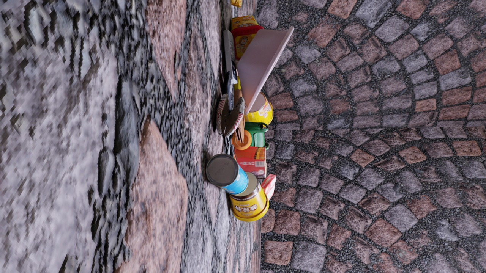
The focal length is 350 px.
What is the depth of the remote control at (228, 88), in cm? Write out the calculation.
Edge pixels: (228, 70), (230, 111)
Physical size across the line of sight: about 11.2 cm
Size in pixels = sqrt((230 - 228)^2 + (111 - 70)^2) = 41 px
Depth = focal length * physical size / size in pixels = 350 * 11.2 / 41 = 95.6 cm
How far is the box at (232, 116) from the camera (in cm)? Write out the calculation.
Edge pixels: (226, 94), (218, 132)
Physical size across the line of sight: about 9.9 cm
Size in pixels = sqrt((226 - 218)^2 + (132 - 94)^2) = 39 px
Depth = focal length * physical size / size in pixels = 350 * 9.9 / 39 = 88.8 cm
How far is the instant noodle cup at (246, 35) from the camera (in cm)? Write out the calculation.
Edge pixels: (238, 16), (238, 60)
Physical size across the line of sight: about 14.3 cm
Size in pixels = 60 - 16 = 44 px
Depth = focal length * physical size / size in pixels = 350 * 14.3 / 44 = 113.8 cm
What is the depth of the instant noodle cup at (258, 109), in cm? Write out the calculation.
Edge pixels: (263, 93), (245, 121)
Physical size across the line of sight: about 13.6 cm
Size in pixels = sqrt((263 - 245)^2 + (121 - 93)^2) = 33 px
Depth = focal length * physical size / size in pixels = 350 * 13.6 / 33 = 144.2 cm
